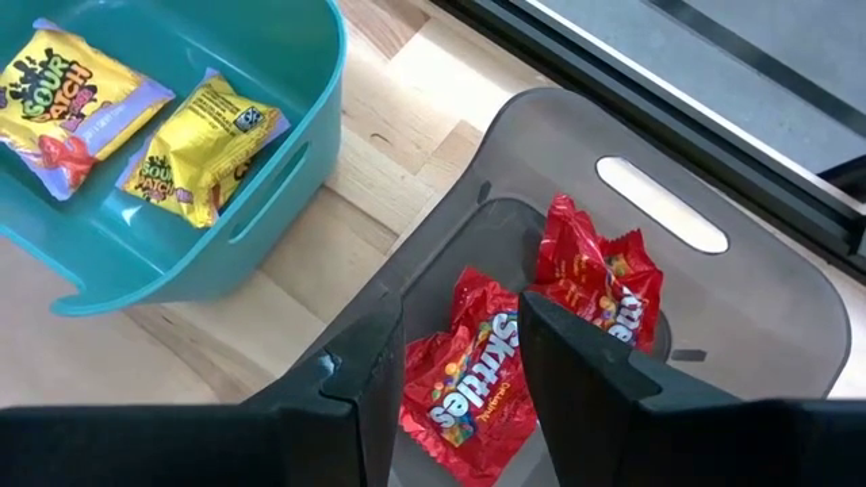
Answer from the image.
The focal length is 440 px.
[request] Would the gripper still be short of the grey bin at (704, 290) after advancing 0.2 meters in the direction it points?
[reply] nope
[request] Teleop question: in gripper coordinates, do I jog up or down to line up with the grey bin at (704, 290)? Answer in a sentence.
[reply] The gripper should go down.
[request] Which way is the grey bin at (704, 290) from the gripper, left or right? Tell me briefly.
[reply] right
